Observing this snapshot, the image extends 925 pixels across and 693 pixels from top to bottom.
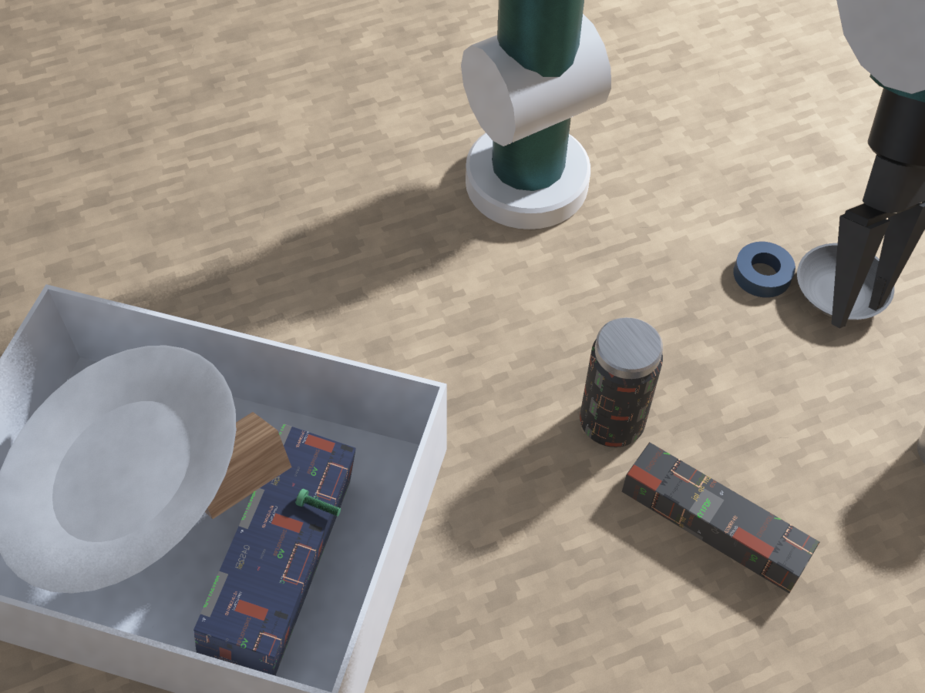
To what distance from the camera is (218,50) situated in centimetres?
148.2

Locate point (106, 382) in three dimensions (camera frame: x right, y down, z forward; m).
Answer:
(-0.330, 0.033, 1.085)

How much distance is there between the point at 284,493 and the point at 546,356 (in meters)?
0.330

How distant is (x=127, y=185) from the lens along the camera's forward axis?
1352mm

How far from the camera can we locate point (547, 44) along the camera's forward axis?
113.4cm

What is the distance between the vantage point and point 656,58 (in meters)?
1.482

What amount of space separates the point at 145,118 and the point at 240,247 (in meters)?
0.241

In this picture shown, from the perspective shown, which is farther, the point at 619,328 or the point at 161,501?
the point at 619,328

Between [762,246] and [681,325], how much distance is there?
5.37 inches

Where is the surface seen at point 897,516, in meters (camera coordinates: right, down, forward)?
(0.418, 0.163, 1.122)

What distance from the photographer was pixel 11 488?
41.27 inches

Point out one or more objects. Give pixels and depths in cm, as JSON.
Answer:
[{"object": "box", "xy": [720, 517], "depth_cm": 107.9}, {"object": "jar", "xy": [620, 381], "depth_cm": 106.2}]

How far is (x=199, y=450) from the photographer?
1007mm

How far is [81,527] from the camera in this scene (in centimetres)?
101.0

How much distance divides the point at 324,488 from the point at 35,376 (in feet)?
1.043

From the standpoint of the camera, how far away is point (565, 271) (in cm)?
128.7

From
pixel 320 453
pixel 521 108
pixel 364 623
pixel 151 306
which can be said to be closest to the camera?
pixel 364 623

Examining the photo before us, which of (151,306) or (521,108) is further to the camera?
(151,306)
